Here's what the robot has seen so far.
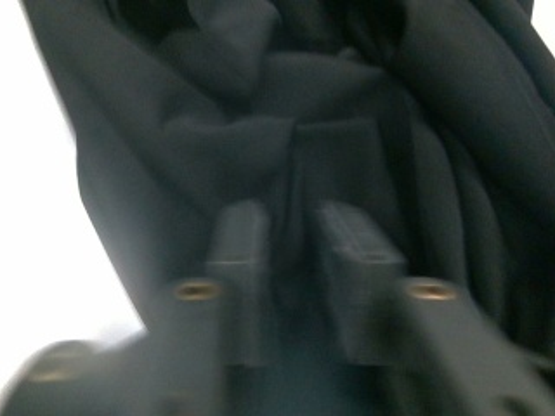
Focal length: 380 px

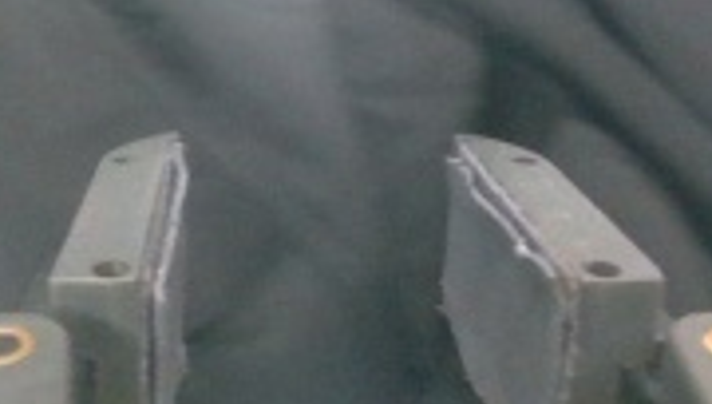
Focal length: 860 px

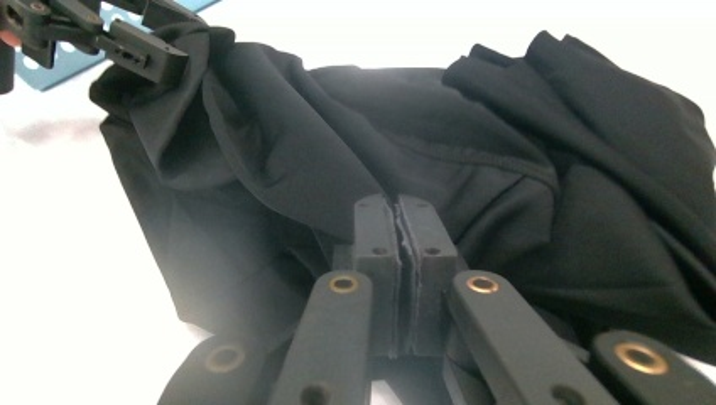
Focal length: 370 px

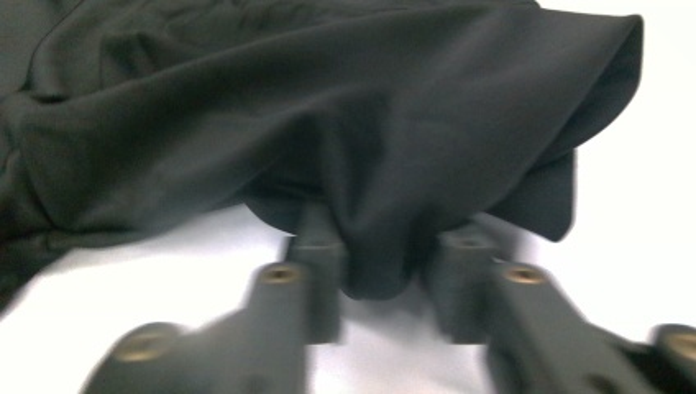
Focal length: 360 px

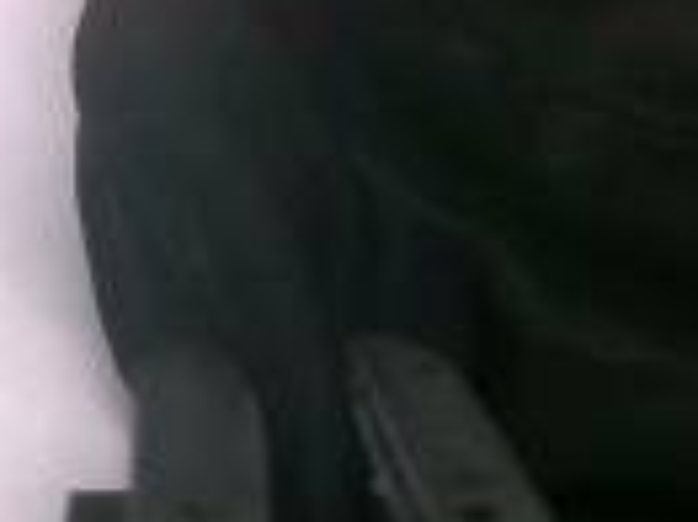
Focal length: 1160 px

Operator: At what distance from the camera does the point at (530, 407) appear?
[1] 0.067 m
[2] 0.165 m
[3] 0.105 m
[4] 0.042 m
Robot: [3]
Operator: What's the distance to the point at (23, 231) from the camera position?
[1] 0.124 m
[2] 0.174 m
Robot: [1]
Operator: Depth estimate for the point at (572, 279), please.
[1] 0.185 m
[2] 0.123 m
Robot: [2]
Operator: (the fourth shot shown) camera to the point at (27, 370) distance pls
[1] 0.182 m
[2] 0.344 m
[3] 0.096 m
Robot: [3]
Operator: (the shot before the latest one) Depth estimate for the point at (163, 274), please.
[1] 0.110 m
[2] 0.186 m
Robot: [1]
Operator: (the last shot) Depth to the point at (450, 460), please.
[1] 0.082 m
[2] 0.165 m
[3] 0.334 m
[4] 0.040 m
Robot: [1]
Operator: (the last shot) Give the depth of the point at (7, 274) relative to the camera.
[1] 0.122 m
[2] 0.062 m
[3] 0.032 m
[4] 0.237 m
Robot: [1]
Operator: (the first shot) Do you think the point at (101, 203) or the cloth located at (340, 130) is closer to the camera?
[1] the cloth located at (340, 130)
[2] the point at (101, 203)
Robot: [2]
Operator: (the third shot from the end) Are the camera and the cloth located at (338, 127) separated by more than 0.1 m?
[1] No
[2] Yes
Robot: [2]
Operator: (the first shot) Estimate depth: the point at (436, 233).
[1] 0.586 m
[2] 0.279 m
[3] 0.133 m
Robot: [3]
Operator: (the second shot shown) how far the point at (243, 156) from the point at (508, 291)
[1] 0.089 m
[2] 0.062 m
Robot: [1]
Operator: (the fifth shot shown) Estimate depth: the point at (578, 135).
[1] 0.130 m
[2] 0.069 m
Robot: [1]
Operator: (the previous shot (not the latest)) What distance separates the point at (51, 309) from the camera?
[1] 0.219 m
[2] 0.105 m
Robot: [2]
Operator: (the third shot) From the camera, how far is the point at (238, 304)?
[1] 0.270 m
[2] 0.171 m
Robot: [2]
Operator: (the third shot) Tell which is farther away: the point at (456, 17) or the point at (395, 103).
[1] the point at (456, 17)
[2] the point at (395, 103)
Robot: [1]
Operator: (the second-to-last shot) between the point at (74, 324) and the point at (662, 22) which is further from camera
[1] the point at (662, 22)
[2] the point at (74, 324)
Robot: [1]
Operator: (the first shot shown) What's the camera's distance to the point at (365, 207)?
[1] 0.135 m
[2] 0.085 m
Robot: [1]
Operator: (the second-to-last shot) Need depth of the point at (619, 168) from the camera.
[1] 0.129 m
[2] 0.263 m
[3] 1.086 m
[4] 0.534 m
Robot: [1]
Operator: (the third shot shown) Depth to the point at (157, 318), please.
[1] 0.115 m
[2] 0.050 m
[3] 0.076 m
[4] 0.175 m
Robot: [4]
